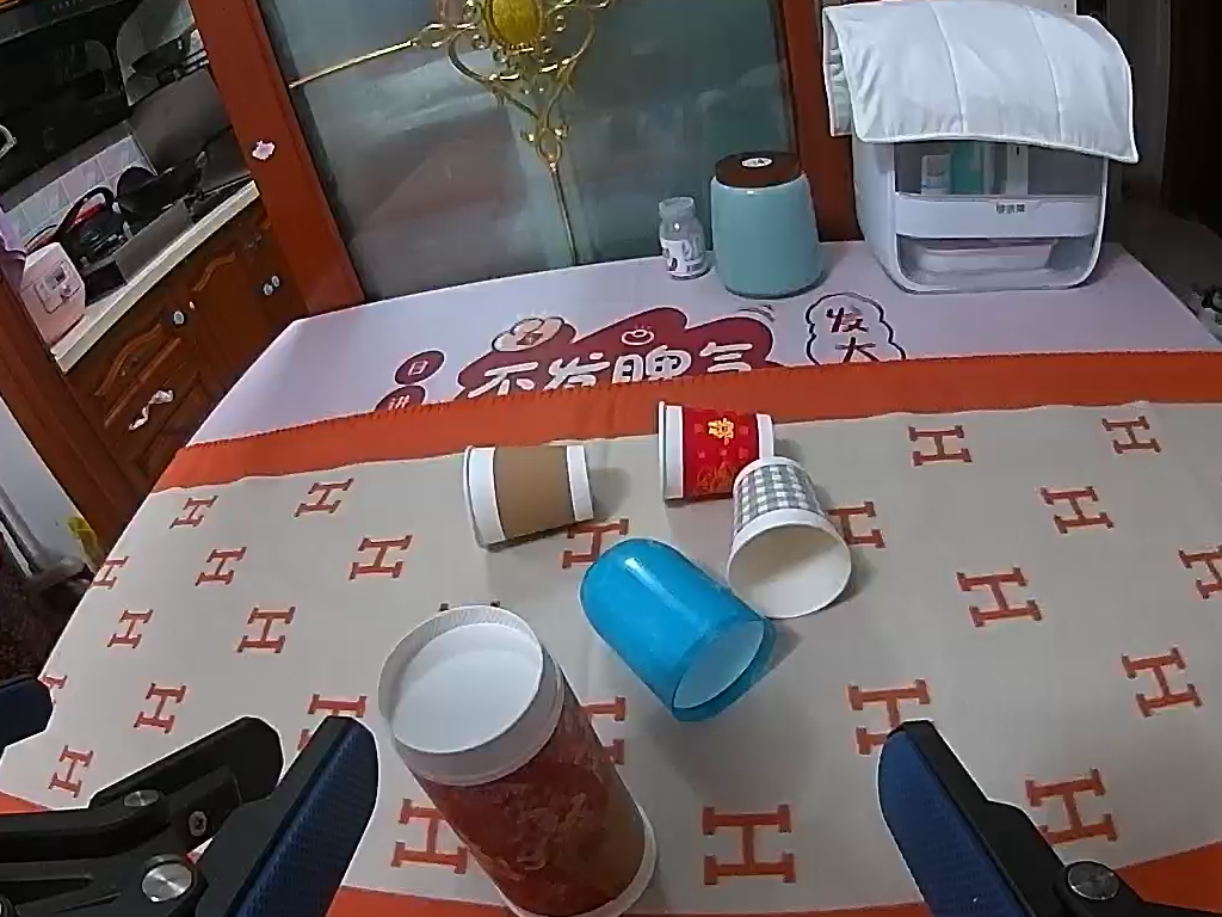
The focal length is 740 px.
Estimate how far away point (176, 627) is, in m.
0.58
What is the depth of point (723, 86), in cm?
79.3
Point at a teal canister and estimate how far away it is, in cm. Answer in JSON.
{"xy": [764, 237], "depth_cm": 72.8}
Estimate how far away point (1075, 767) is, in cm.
35.6
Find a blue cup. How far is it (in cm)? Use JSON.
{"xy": [678, 629], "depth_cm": 40.9}
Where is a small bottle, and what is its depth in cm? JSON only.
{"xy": [685, 247], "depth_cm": 82.2}
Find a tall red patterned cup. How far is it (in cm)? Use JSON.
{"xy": [486, 721], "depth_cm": 24.9}
